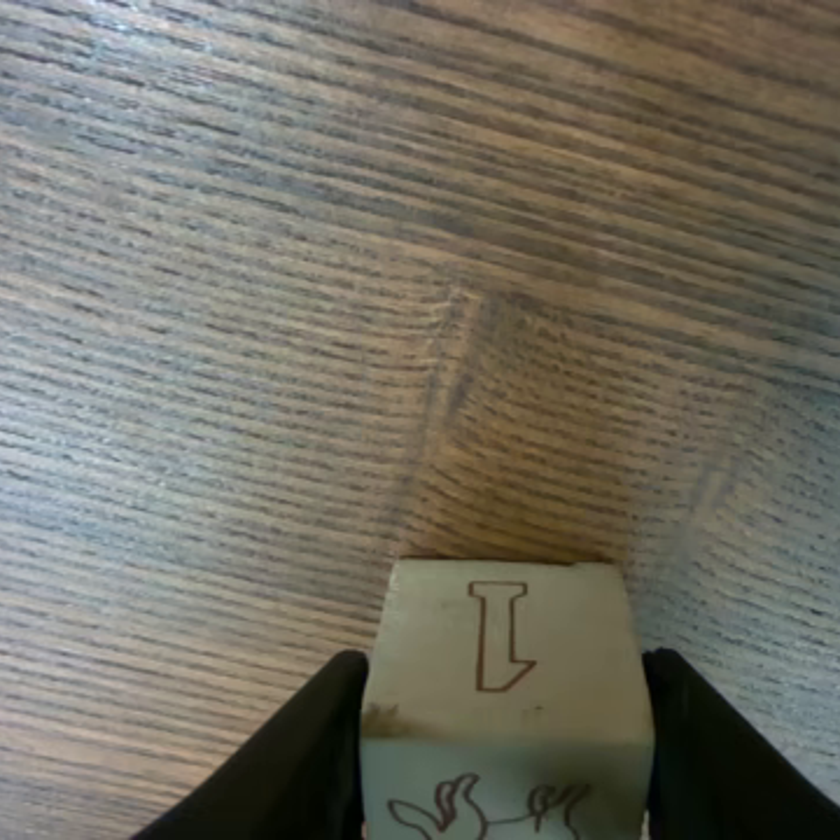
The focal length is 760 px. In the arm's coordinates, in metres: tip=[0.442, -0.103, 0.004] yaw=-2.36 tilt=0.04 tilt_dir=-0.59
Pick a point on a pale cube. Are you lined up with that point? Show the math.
Pale cube: pixel (509, 677)
Where the gripper would land: (507, 690)
Offset right in the picture ≈ 0.001 m
Offset up in the picture ≈ 0.010 m
Picture right, in the arm's axes = (cos(yaw), sin(yaw)) = (cos(-2.36), sin(-2.36)) = (-0.710, -0.704)
Picture up, in the arm's axes = (-sin(yaw), cos(yaw)) = (0.704, -0.710)
Move = offset right × picture right + offset up × picture up = 0.001 × (-0.710, -0.704) + 0.010 × (0.704, -0.710) = (0.006, -0.008) m
Target = tip + move = (0.442, -0.103) + (0.006, -0.008) = (0.448, -0.111) m
Distance to move = √(0.006² + (-0.008)²) = 0.010 m
Lined up (within 0.02 m)? 0.010 < 0.02, so yes
